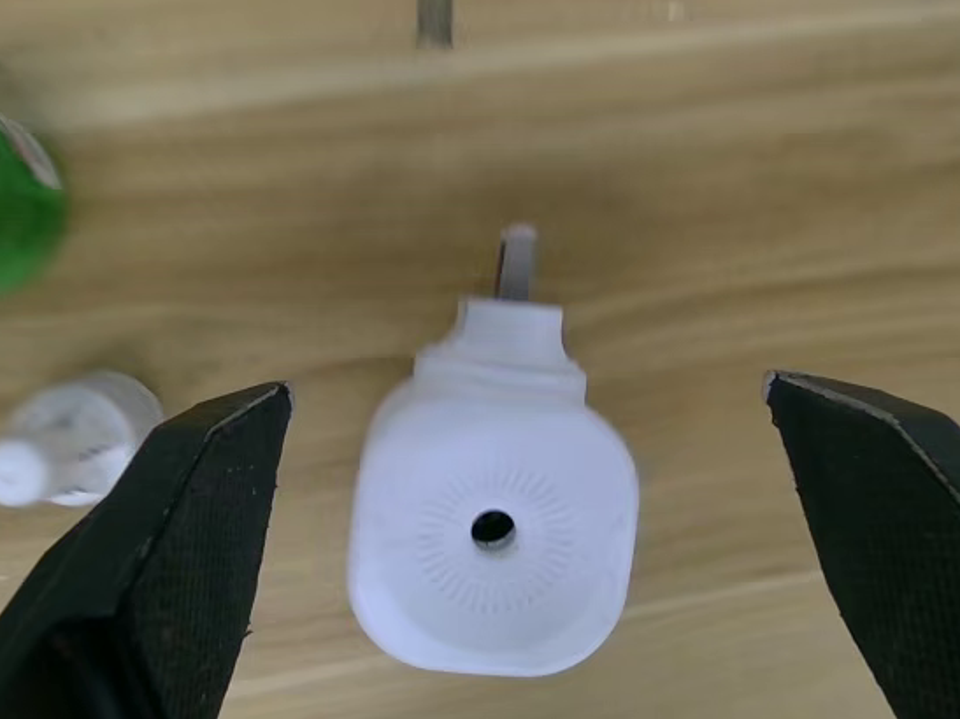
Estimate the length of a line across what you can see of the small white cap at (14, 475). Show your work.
Actual size ~ 1.3 cm
Opposite edges: (14, 439), (14, 505)
Apparent size = 505 - 439 = 66 px
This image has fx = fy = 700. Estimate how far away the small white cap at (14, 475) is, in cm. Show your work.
Depth = focal length * actual size / apparent size = 700 * 1.3 / 66 = 13.8 cm
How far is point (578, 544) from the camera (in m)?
0.119
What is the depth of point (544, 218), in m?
0.169
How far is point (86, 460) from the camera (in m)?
0.141
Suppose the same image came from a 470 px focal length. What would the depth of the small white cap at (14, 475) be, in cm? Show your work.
Depth = focal length * actual size / apparent size = 470 * 1.3 / 66 = 9.3 cm
